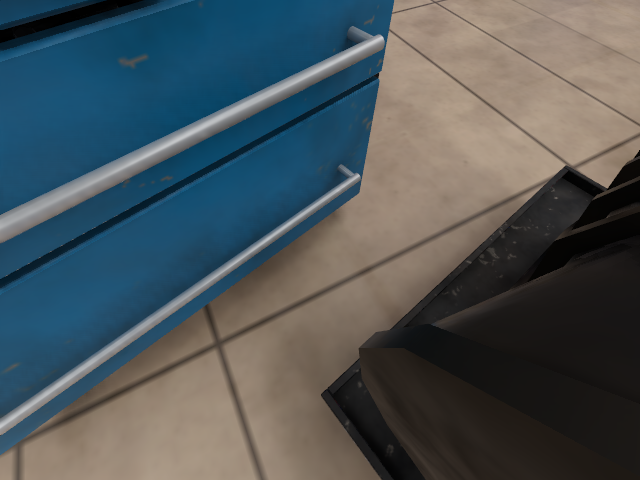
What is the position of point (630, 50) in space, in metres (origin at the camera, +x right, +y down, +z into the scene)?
(1.188, -0.725, 1.094)

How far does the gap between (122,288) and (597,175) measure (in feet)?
3.562

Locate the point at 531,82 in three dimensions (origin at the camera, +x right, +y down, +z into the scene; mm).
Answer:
(729, -543, 985)

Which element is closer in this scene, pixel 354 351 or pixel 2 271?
pixel 2 271

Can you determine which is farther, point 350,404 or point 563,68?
point 563,68

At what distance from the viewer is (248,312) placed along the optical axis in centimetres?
57.6

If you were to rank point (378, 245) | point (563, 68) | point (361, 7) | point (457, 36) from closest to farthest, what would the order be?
point (361, 7) < point (378, 245) < point (563, 68) < point (457, 36)

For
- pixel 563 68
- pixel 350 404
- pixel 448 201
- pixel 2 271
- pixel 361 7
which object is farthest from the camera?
pixel 563 68

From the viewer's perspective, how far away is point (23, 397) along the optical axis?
32.5cm

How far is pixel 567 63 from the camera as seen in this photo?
1.047 meters

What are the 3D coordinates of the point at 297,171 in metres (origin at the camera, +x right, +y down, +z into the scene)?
(-0.031, -0.095, 0.394)

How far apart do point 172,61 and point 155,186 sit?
0.352 feet

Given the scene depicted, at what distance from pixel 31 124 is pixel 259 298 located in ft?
1.507

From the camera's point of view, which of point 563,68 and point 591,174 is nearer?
point 591,174

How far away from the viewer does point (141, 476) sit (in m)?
0.444

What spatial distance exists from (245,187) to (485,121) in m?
0.857

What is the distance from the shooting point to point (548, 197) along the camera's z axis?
0.593 metres

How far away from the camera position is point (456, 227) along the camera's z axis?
0.680 meters

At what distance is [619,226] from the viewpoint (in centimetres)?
23.4

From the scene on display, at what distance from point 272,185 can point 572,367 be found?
33.3 cm

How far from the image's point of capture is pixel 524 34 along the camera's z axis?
1.157m

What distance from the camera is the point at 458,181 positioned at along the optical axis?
2.475 ft

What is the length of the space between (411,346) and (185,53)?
24.8cm
